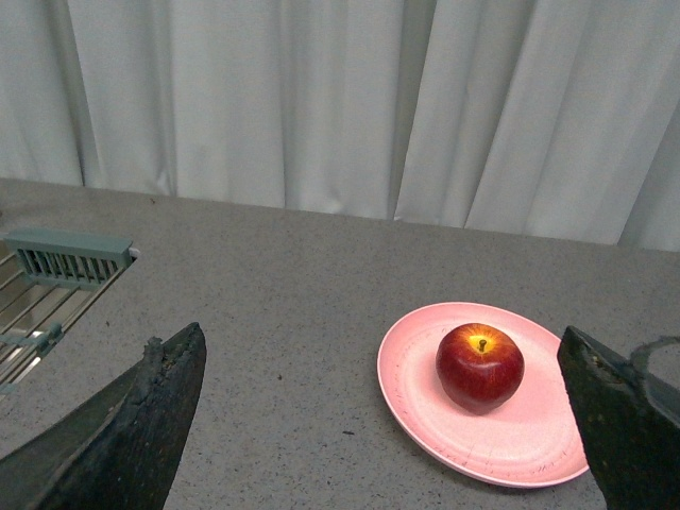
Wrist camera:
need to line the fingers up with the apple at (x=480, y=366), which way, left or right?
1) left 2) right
2
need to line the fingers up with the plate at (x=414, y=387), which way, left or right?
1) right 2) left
1
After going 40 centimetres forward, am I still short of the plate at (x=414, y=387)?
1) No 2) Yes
1
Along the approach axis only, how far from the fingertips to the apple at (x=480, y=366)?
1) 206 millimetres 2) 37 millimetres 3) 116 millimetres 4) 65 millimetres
1
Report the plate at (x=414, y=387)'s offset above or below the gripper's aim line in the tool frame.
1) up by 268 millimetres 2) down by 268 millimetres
2
